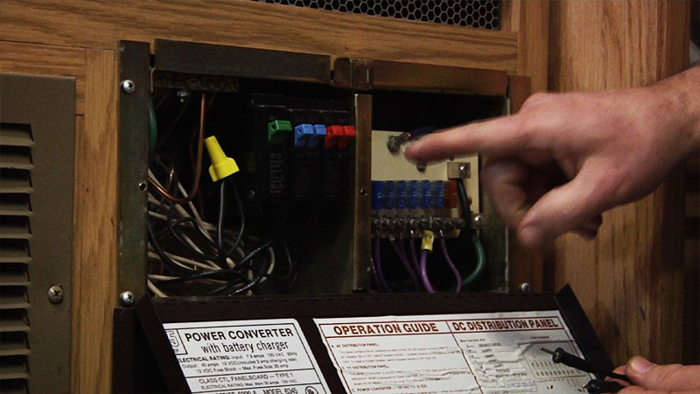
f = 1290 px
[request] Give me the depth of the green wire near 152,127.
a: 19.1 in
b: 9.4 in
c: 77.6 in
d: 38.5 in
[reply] d
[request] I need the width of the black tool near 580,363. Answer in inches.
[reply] 0.3 in.
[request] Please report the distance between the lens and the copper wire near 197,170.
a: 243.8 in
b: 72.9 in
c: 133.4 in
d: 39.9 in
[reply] d
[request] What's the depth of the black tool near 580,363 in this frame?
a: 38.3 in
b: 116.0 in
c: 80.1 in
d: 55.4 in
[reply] a
